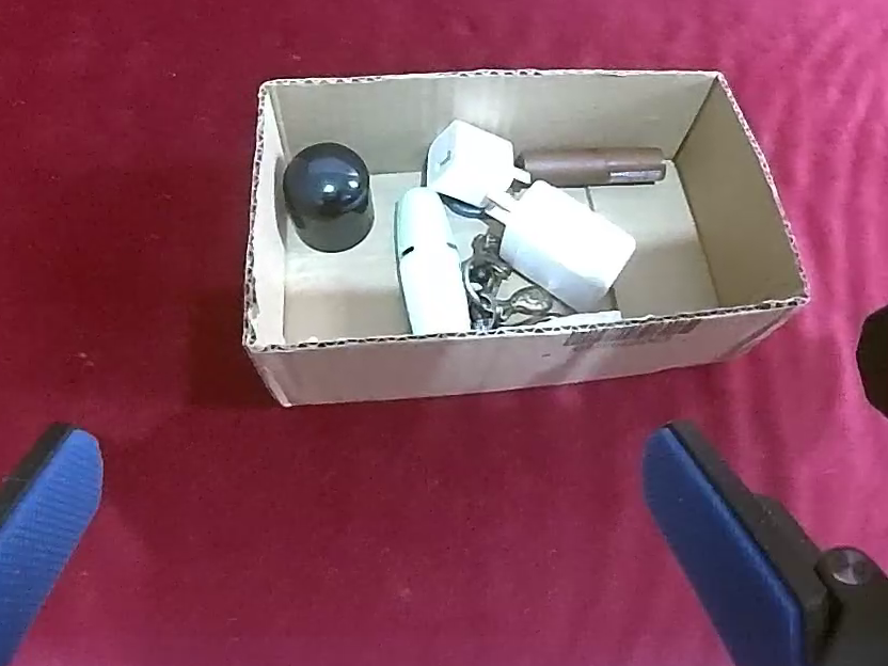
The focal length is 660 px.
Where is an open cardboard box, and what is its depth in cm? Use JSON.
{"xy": [762, 185], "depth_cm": 23.9}
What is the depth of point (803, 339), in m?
0.273
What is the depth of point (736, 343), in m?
0.247
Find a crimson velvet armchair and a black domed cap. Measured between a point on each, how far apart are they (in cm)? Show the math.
Crimson velvet armchair: pixel (270, 514), depth ~ 25.2 cm
Black domed cap: pixel (326, 196), depth ~ 27.8 cm
Gap in the image plane ~ 13.3 cm
Depth gap = 27.8 - 25.2 = 2.6 cm
Distance = sqrt(gap in the image plane**2 + depth gap**2) = sqrt(13.3**2 + 2.6**2) = 13.6 cm
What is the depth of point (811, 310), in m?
0.280
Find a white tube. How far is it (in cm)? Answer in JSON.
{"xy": [429, 274], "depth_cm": 27.4}
